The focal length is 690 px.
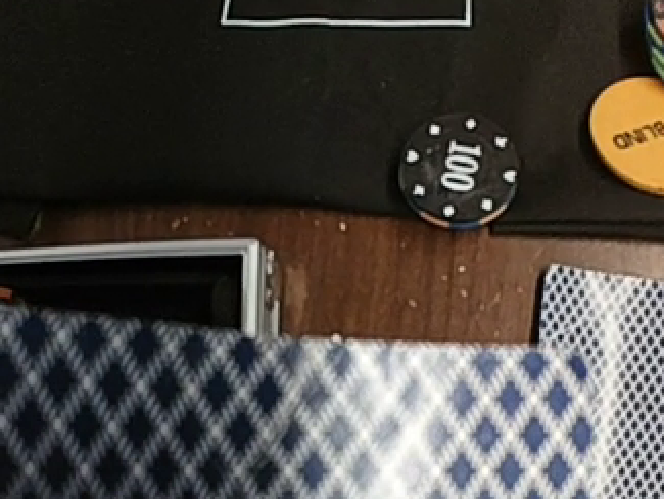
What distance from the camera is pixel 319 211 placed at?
9.56 inches

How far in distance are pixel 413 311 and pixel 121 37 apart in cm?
16.3

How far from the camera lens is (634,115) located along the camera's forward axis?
0.720ft

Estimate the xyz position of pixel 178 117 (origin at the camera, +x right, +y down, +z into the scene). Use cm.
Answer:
(-5.8, -5.1, 25.6)

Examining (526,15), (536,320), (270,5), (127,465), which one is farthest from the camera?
(270,5)

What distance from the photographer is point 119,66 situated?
0.266 metres

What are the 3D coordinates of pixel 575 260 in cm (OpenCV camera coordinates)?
(8.2, 0.2, 22.3)

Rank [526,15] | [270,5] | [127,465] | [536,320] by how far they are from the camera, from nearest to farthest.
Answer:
[127,465] < [536,320] < [526,15] < [270,5]

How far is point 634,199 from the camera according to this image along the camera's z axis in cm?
21.4

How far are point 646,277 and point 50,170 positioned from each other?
225mm

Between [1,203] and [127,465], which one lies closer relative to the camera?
[127,465]

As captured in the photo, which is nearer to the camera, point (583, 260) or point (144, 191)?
point (583, 260)

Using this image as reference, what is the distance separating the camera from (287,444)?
0.051 metres

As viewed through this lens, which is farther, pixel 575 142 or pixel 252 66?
pixel 252 66

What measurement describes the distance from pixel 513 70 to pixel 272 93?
8.8 cm

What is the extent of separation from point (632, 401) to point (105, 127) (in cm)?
21.7

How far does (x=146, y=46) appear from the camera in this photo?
0.267 meters

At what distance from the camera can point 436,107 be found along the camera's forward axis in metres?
0.240

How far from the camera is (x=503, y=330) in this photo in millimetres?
222

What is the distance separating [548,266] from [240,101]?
12.6 cm

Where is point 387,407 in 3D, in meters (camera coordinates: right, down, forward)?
(0.004, 0.013, 0.054)

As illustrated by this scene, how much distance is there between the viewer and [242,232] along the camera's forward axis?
0.810 ft

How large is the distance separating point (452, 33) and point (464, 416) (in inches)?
8.49
